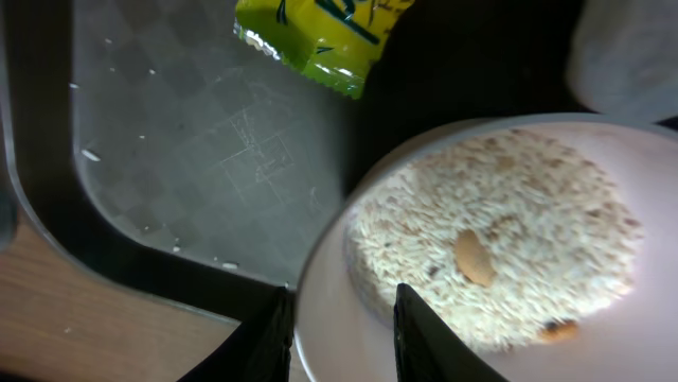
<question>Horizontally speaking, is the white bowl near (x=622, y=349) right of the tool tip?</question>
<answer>Yep</answer>
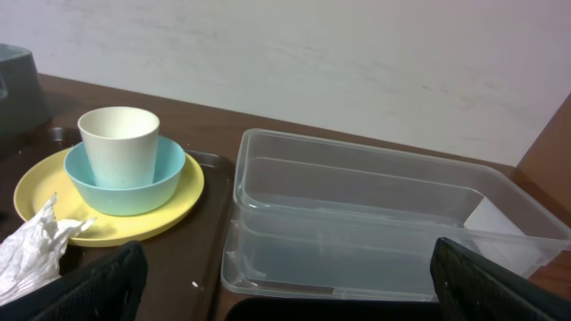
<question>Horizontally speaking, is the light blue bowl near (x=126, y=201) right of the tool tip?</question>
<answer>Nope</answer>
